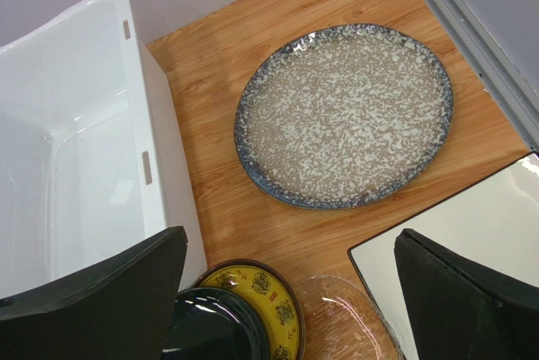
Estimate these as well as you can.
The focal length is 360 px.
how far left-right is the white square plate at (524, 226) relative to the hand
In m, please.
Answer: right 0.235
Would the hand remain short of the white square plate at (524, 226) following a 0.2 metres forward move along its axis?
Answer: no
